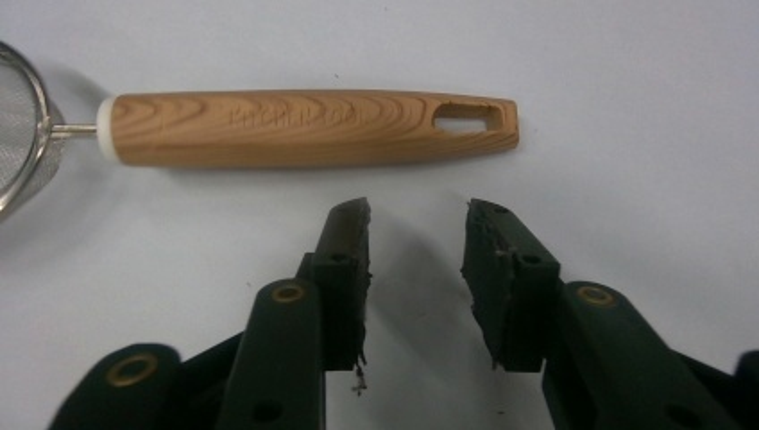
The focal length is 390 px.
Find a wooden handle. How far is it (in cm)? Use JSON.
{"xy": [255, 129], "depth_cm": 11.1}
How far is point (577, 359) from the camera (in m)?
0.061
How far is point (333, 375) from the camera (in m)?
0.108
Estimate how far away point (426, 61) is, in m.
0.145
